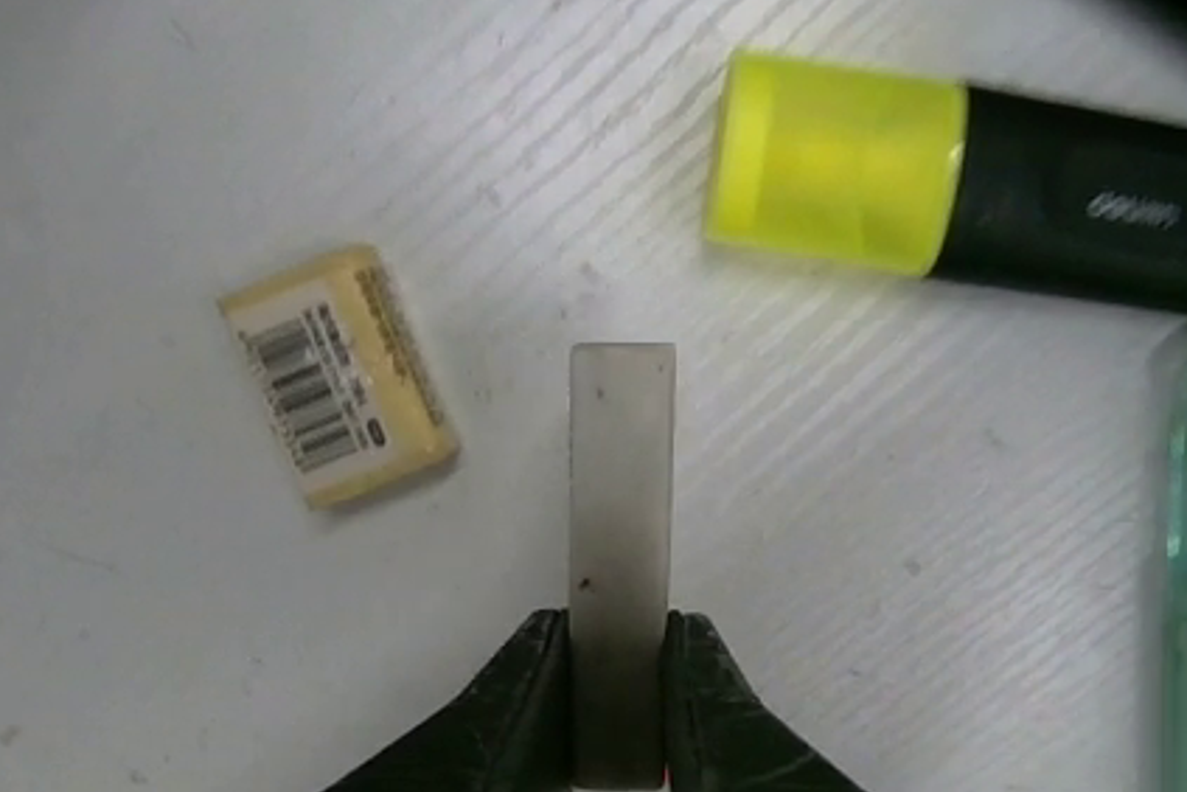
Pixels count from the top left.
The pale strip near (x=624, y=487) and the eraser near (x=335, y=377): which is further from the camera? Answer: eraser
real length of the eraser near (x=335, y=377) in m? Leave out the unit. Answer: 0.032
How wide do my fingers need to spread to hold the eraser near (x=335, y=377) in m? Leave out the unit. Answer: 0.022
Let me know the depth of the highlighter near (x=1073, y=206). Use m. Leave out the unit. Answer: 0.149
